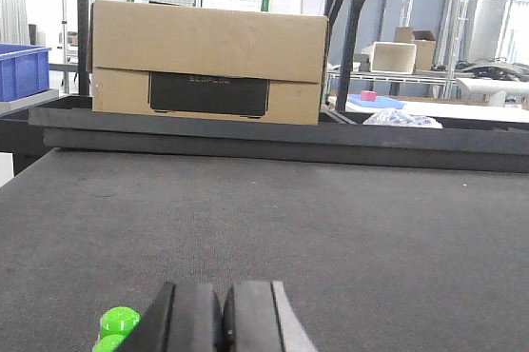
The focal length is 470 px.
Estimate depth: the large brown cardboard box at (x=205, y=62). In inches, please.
About 35.9 in
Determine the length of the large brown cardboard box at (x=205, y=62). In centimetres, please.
About 45.2 cm
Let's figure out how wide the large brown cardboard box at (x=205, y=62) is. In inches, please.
About 8.2 in
